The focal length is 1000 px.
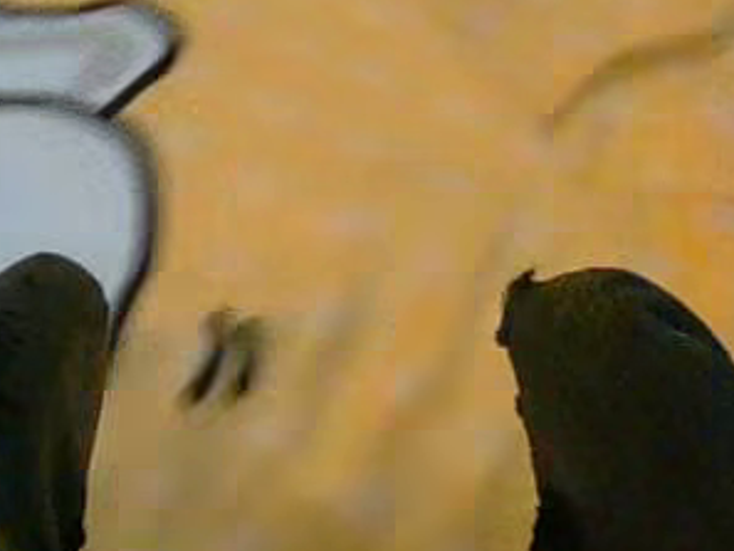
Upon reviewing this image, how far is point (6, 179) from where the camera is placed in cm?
24.5

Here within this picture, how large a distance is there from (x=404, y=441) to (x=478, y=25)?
142mm

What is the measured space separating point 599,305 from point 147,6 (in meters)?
0.231

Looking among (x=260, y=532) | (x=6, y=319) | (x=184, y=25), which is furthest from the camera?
(x=184, y=25)

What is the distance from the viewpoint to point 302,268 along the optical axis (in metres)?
0.243

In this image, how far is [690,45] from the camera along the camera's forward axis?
1.027ft

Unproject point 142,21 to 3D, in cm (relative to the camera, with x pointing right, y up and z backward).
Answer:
(-6.7, 7.6, -28.6)

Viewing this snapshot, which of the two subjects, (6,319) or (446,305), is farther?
(446,305)

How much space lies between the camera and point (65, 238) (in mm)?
239

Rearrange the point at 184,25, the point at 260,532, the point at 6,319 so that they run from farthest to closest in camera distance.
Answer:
the point at 184,25
the point at 260,532
the point at 6,319

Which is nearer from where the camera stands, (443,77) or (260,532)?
(260,532)

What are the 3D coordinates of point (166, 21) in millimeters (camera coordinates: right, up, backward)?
(-60, 76, -288)

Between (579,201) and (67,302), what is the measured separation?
199 mm

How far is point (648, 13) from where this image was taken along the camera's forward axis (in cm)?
32.2

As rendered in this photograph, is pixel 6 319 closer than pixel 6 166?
Yes

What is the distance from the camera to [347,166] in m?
0.262

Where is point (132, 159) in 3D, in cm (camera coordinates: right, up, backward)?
(-6.2, 3.1, -25.5)

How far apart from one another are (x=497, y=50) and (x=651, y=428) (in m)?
0.239

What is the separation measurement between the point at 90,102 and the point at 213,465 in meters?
0.107

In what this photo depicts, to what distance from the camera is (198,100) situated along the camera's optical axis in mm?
270

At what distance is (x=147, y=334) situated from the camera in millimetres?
231

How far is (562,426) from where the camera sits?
93 millimetres

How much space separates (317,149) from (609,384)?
7.34 inches
